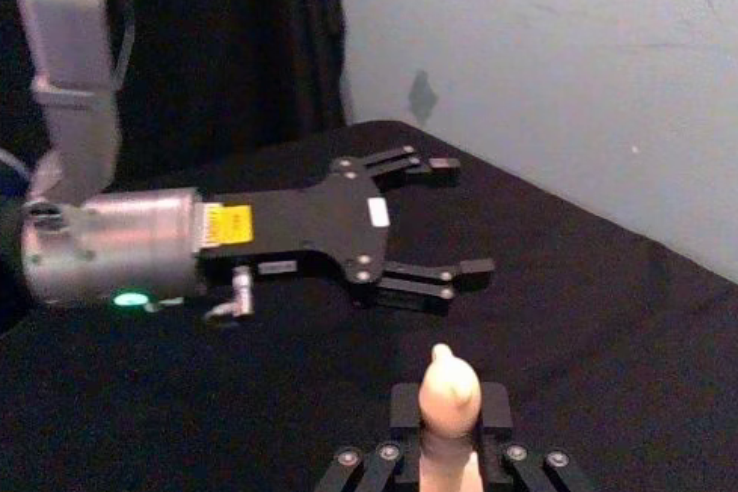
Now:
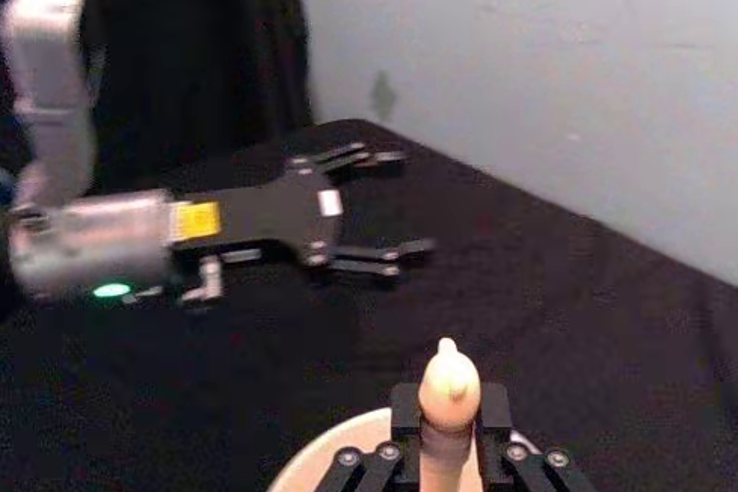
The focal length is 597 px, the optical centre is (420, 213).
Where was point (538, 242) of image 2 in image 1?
[590, 260]
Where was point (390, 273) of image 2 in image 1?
[446, 296]
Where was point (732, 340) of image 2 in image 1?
out of view
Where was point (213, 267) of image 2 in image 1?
[246, 280]
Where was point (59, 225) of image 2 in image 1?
[76, 224]
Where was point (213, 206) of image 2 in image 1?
[247, 209]
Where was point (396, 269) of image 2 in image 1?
[451, 291]
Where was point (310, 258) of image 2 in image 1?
[356, 275]
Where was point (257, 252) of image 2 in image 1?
[292, 265]
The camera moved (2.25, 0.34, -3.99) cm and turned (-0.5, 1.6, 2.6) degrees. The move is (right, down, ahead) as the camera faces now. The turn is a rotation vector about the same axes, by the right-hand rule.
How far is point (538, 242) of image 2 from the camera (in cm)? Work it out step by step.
In image 1: (590, 260)
Lens distortion: small
Without the rotation = (590, 260) rotated by (0.5, -1.6, -2.6) degrees = (574, 247)
Disparity in x = 574 − 538 = 36 px
Pixels from centre = 574 − 420 = 154 px
Depth = (focal length × move right − pixels from centre × move ahead) / disparity = (597 × 2.25 − 154 × (-3.99)) / 36 = (1343.25 − (-614.46)) / 36 = 1957.71 / 36 = 54.4 cm
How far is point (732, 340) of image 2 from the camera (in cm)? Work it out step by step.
In image 1: out of view, so can't triangulate
Estimated depth ≈ 41.0 cm
